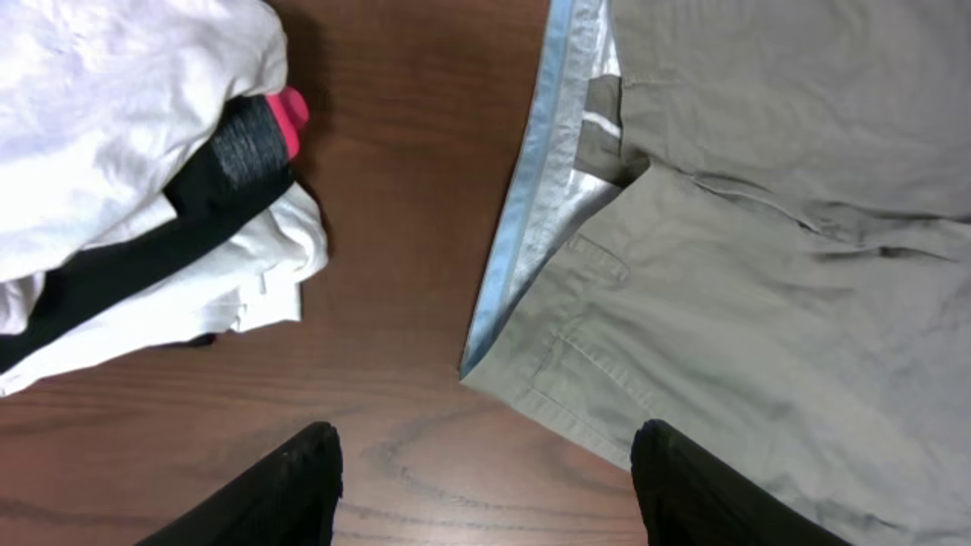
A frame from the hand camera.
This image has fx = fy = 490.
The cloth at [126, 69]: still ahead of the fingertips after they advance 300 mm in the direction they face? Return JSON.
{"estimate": false}
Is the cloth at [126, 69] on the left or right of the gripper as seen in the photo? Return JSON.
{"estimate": "left"}
